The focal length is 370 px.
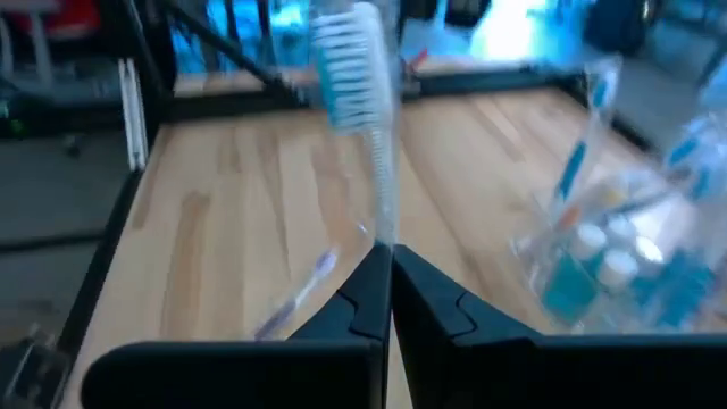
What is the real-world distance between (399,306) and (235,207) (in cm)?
39.9

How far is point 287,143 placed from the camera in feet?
1.817

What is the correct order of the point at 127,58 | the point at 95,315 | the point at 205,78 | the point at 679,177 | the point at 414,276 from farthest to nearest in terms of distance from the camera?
the point at 205,78 → the point at 127,58 → the point at 95,315 → the point at 679,177 → the point at 414,276

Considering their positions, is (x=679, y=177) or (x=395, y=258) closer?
(x=395, y=258)

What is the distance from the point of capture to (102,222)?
17.09 inches

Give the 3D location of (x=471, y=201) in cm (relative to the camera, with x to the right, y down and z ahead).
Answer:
(14.0, 0.0, 46.7)

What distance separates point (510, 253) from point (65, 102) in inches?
28.01

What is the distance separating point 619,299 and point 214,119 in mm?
579

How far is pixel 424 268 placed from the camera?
0.088 m

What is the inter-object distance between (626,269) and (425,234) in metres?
0.197

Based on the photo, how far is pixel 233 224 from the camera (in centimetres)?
43.4

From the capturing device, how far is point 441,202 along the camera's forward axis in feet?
1.529

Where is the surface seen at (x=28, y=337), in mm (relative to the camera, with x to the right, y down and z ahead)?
(-254, 104, 280)

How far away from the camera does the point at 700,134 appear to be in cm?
26.7

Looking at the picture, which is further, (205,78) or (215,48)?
(205,78)

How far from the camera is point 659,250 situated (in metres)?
0.285

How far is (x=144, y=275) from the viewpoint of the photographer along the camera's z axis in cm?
37.9
